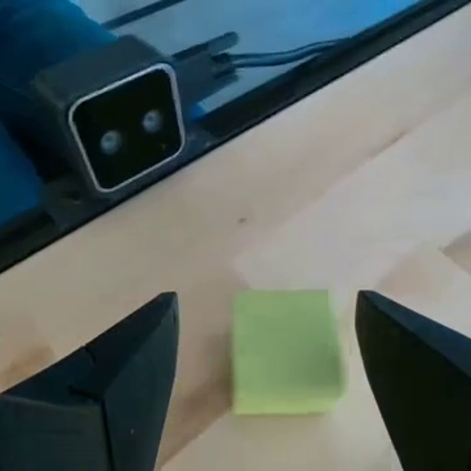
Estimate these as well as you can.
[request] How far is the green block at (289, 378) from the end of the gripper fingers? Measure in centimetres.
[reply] About 2.2 centimetres from the green block at (289, 378).
